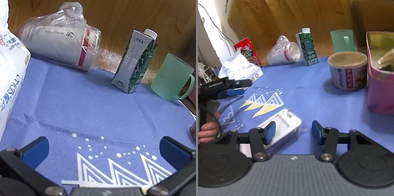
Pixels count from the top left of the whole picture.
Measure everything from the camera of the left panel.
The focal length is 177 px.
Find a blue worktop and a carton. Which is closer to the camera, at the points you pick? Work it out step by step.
Blue worktop: at (93, 105), depth ≈ 26.8 cm
Carton: at (134, 62), depth ≈ 33.3 cm
Comparison: 26.8 < 33.3
Closer to the camera: blue worktop
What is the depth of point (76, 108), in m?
0.24
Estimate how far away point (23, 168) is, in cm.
7.3
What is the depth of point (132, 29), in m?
0.44
